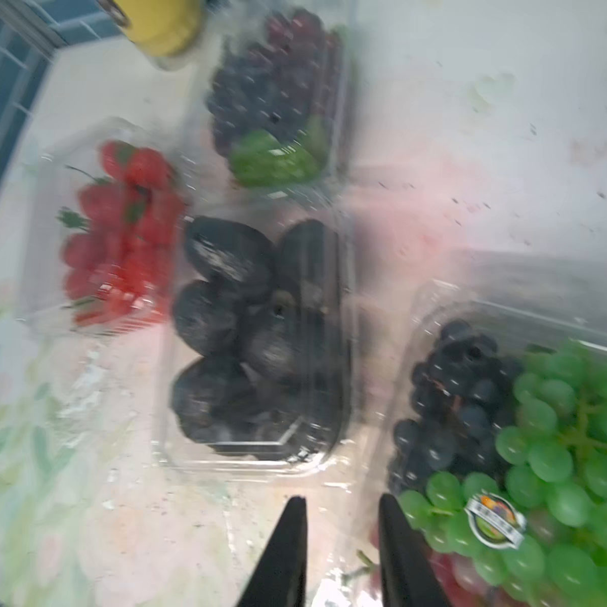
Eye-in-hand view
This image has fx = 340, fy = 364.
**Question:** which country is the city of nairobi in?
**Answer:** kenya

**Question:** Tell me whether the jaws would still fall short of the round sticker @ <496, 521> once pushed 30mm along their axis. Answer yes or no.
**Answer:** yes

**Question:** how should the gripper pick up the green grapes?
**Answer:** gently, so they don't get squashed

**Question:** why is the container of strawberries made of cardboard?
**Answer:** it's actually clear plastic

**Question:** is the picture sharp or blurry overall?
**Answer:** blurry

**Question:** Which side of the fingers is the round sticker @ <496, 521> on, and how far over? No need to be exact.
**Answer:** right: 75mm

